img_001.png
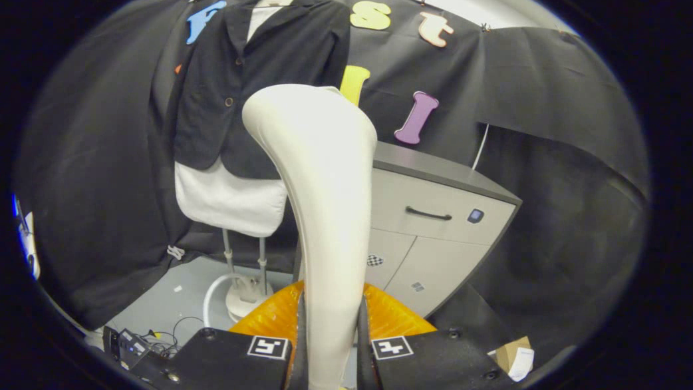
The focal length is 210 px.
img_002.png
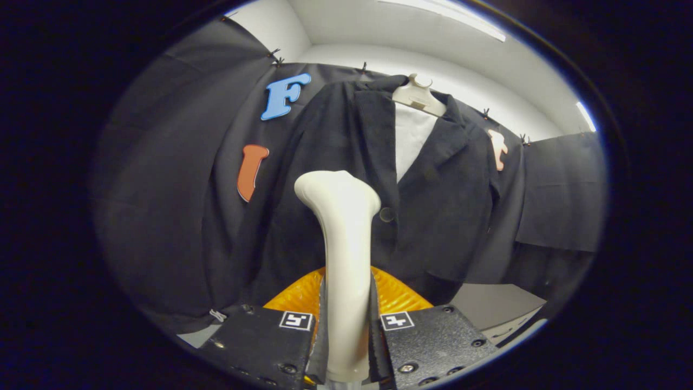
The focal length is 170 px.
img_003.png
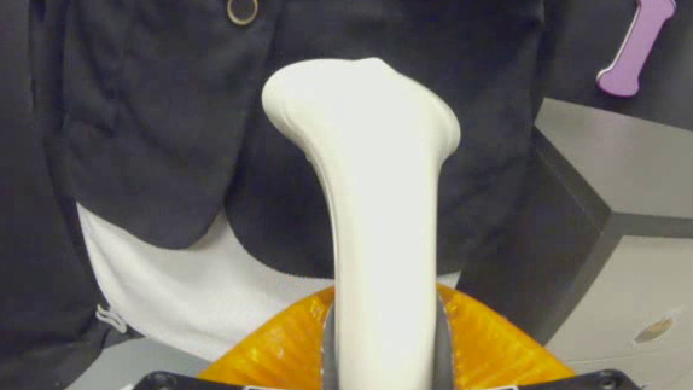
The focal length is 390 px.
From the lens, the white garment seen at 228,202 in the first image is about 47.1 centimeters away.
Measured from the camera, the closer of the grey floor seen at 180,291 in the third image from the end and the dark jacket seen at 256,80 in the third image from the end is the dark jacket.
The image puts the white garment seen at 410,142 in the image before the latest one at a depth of 26.6 centimeters.
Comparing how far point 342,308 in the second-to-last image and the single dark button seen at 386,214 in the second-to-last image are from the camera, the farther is the single dark button seen at 386,214 in the second-to-last image.
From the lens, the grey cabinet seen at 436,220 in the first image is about 45.1 centimeters away.
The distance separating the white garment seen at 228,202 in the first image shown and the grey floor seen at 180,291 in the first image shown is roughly 100.1 centimeters.
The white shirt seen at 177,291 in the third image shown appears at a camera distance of 29.3 centimeters.
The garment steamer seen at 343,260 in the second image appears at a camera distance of 11.0 centimeters.
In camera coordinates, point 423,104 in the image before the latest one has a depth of 28.6 centimeters.
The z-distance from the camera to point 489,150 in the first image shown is 84.5 centimeters.
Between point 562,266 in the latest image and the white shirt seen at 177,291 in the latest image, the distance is 28.5 centimeters.
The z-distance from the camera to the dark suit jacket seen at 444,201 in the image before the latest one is 24.3 centimeters.
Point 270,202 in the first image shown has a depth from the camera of 49.0 centimeters.
